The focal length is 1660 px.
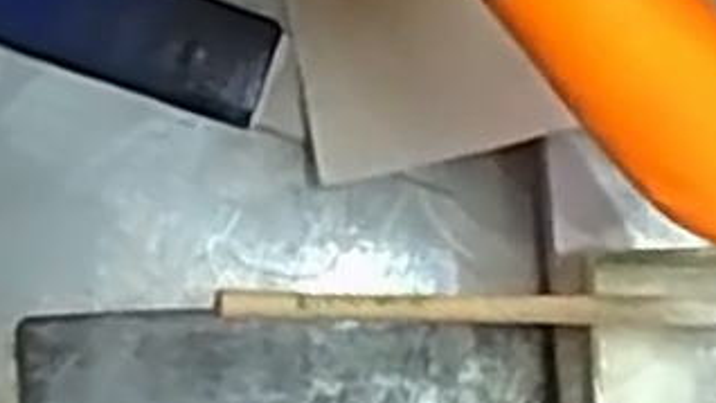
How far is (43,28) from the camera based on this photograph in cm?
31.7

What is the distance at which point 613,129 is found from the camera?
0.631 feet

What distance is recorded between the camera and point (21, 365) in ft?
1.014

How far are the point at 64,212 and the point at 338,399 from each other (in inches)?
2.48

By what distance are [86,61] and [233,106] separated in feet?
0.096

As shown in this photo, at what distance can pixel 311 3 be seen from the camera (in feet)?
1.048

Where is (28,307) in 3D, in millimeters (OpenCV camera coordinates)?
(-62, 20, 314)

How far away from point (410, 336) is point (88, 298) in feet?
0.201

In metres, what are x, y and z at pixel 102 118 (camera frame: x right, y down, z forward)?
(-0.049, -0.016, 0.321)

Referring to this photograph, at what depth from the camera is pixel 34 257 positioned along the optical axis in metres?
0.315

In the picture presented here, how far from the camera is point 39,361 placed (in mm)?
308

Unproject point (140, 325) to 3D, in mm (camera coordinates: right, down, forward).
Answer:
(-41, 23, 312)

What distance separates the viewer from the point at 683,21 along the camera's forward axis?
186 mm

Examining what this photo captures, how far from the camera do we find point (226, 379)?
1.022ft

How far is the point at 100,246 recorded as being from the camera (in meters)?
0.316

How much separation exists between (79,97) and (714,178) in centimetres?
16.2
